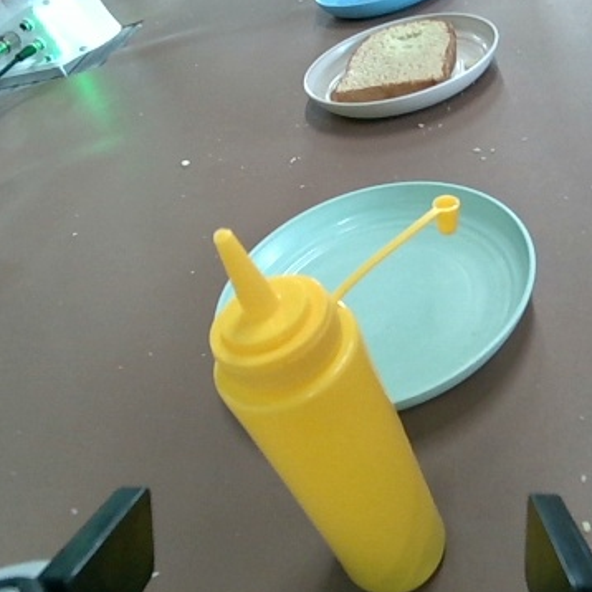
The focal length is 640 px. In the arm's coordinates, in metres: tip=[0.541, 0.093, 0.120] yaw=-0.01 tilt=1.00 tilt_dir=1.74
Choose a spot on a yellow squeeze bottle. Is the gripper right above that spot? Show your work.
Yellow squeeze bottle: at (296, 379)
Going straight down, the gripper lands: below the image
Error right in the image ≈ -0.011 m
Error up in the image ≈ 0.033 m
Image right, in the arm's axes = (cos(yaw), sin(yaw)) = (cos(-0.01), sin(-0.01)) = (1.000, -0.010)
Image up, in the arm's axes = (-sin(yaw), cos(yaw)) = (0.010, 1.000)
Move = error right * image right + error up * image up = -0.011 * (1.000, -0.010) + 0.033 * (0.010, 1.000) = (-0.011, 0.033) m
New position = tip + move = (0.541, 0.093) + (-0.011, 0.033) = (0.530, 0.126) m
Distance to move = sqrt((-0.011)^2 + 0.033^2) = 0.035 m
Lined up (within 0.02 m)? 0.035 >= 0.02, so no
